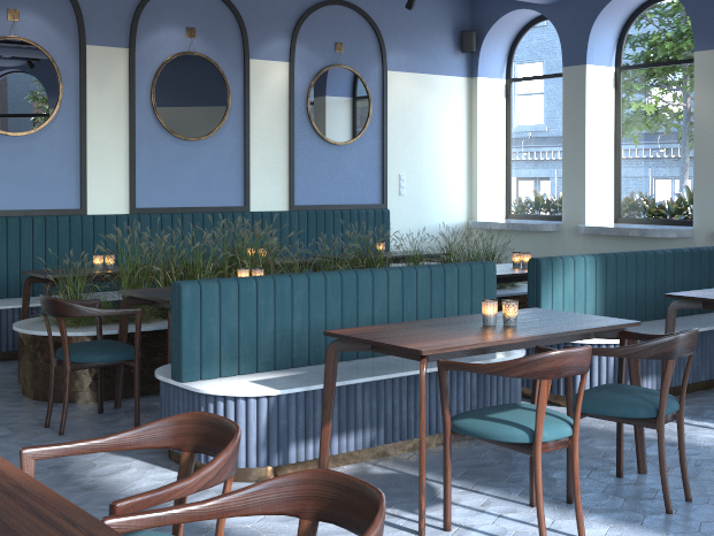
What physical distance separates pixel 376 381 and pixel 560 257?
6.69ft

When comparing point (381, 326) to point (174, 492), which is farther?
point (381, 326)

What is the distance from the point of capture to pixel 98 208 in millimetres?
9237

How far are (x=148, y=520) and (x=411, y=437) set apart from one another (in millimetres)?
3296

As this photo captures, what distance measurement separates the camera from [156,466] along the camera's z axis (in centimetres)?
525

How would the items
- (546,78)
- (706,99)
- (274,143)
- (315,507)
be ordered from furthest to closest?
(546,78) > (274,143) > (706,99) > (315,507)

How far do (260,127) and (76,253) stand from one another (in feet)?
7.59

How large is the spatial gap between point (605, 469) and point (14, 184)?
5765mm

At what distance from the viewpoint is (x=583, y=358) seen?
4.09m

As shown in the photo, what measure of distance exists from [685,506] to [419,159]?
733cm

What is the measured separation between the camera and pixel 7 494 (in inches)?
89.8

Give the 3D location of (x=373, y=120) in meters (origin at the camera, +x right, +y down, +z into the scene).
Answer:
(0.18, -1.62, 11.11)

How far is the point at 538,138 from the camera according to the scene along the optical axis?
11850mm

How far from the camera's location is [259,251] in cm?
814

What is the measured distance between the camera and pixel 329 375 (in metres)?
4.75

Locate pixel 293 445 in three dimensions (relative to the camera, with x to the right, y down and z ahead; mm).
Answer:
(-307, 859, 5012)

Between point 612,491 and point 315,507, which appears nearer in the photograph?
point 315,507

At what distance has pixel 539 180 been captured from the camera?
1188 centimetres

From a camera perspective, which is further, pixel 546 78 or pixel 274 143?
pixel 546 78

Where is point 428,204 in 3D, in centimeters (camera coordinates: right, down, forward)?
(82, -73, 1168)

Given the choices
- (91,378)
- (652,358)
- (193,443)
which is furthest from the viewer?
(91,378)

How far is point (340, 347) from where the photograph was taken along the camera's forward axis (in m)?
4.74

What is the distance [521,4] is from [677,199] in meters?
2.80
